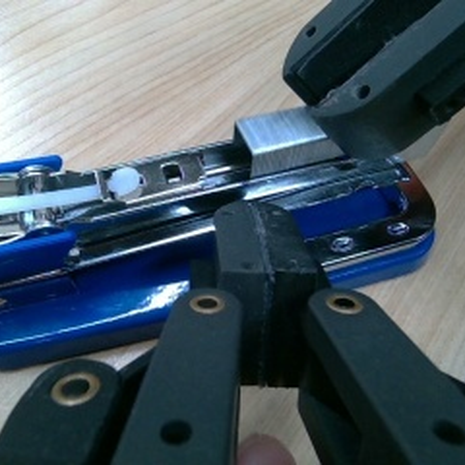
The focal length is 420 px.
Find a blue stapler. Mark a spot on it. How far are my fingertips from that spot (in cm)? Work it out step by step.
Where the fingertips would meet: pixel (245, 240), depth: about 11.2 cm
Blue stapler: pixel (68, 268), depth: about 9.9 cm
Forward = object depth - fingertip depth = 9.9 - 11.2 = -1.3 cm
Right of the fingertips: about -4.3 cm
Down from the fingertips: about 0.6 cm
Distance = sqrt(forward^2 + right^2 + down^2) = sqrt((-1.3)^2 + (-4.3)^2 + 0.6^2) = 4.5 cm
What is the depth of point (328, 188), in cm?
11.4
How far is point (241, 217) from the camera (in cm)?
8.1
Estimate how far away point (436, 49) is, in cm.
7.8
